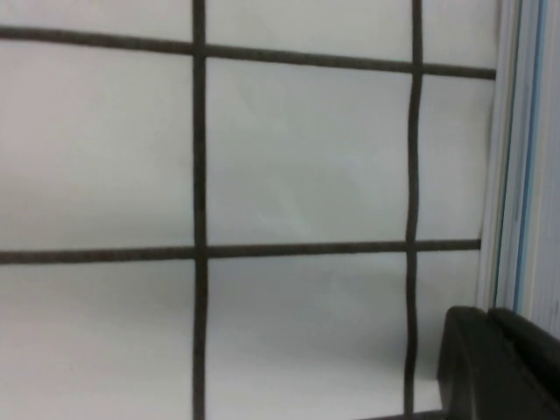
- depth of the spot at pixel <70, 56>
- 5.1 in
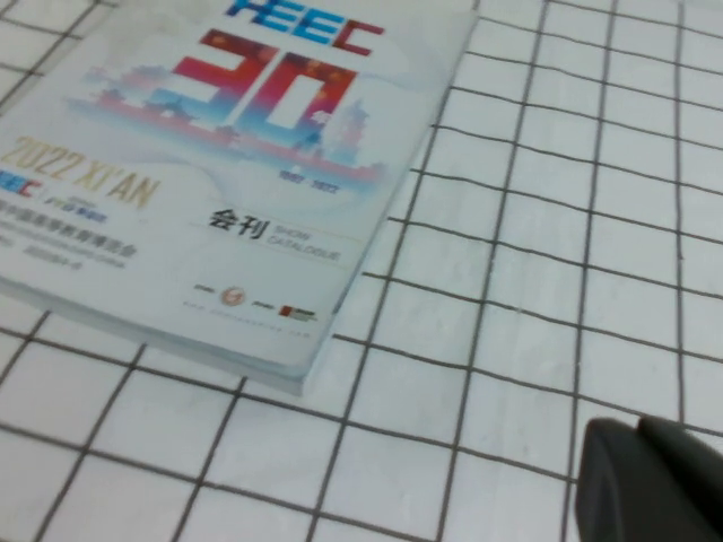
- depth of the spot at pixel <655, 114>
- 17.0 in
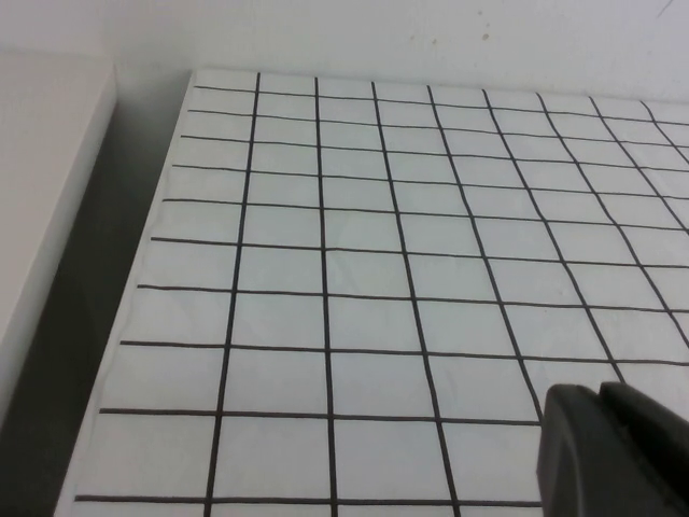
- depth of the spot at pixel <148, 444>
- 11.4 in
